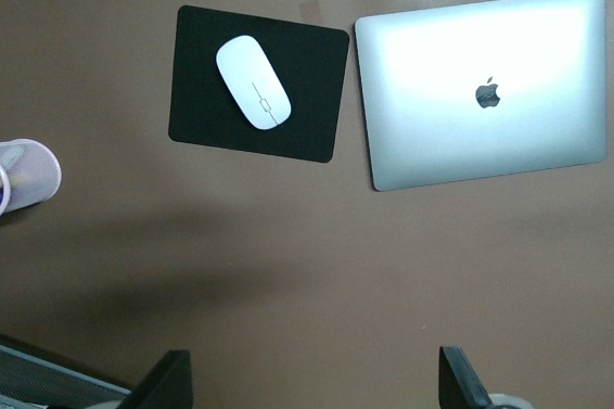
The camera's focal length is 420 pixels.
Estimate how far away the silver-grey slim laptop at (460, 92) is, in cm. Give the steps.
Physical span ≈ 29.9 cm
Opposite edges: (364, 104), (604, 75)
Span in pixels = √((604 − 364)² + (104 − 75)²) = 242 px
Depth = focal length × physical span / span in pixels = 420 × 29.9 / 242 = 51.9 cm
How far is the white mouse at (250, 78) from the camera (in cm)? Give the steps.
Physical span ≈ 11.0 cm
Opposite edges: (229, 40), (276, 125)
Span in pixels = √((276 − 229)² + (125 − 40)²) = 97 px
Depth = focal length × physical span / span in pixels = 420 × 11.0 / 97 = 47.6 cm
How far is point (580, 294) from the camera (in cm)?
57.9
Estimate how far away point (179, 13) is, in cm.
49.4
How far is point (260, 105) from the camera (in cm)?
49.7
